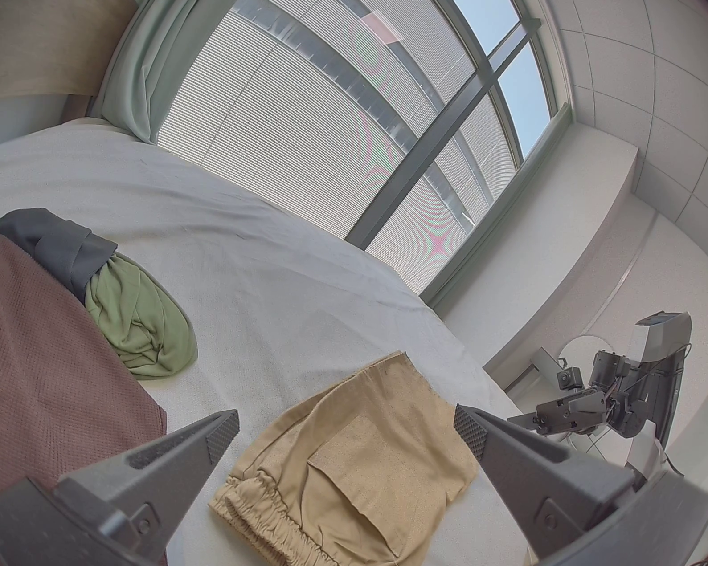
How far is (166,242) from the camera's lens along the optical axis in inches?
12.08

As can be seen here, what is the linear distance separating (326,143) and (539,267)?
1.921 meters

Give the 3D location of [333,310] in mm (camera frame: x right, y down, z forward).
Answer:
(-46, 61, 514)

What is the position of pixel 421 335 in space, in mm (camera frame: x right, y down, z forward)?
(248, 187, 814)

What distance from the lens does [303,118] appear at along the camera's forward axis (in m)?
0.996

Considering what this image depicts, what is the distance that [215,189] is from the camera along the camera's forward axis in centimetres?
67.8

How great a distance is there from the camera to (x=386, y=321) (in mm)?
682

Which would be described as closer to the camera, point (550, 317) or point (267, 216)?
point (267, 216)

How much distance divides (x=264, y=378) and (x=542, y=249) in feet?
7.569

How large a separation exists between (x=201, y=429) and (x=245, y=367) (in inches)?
7.95

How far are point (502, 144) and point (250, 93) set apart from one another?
199.7 centimetres

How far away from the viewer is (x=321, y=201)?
1.349 m

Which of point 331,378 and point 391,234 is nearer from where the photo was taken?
point 331,378

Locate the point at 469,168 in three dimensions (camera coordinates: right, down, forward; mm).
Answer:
(921, -913, 1636)

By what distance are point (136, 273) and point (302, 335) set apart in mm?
254

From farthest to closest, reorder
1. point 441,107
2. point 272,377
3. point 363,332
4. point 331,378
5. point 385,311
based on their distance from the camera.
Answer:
1. point 441,107
2. point 385,311
3. point 363,332
4. point 331,378
5. point 272,377

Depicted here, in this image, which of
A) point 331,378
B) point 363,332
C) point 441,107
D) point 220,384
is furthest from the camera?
point 441,107

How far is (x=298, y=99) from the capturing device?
922mm

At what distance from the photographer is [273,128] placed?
37.44 inches

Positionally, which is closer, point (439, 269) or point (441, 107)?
point (441, 107)

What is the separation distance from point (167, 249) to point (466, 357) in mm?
1151

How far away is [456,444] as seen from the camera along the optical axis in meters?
0.327

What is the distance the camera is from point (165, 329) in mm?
177
